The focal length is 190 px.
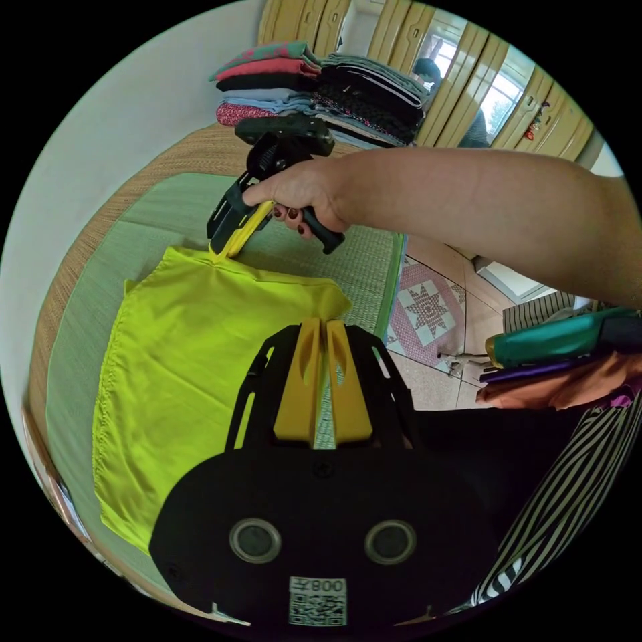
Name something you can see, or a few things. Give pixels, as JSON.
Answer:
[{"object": "bright yellow-green short-sleeve garment", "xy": [194, 374]}, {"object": "patterned floor rug", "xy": [428, 308]}, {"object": "green woven mat", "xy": [167, 207]}]

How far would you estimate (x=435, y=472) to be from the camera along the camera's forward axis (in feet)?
0.14

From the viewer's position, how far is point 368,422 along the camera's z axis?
65 mm

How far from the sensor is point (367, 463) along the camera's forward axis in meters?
0.05

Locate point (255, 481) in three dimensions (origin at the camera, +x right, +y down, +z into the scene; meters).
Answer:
(-0.020, 0.045, 0.042)

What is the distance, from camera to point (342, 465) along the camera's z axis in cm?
4.7

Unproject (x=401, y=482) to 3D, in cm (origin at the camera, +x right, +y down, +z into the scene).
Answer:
(2.3, 4.6, 4.1)

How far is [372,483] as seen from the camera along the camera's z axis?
4.2 cm

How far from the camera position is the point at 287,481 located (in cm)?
4.2

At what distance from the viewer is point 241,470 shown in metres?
0.04

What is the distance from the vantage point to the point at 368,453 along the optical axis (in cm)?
5.0
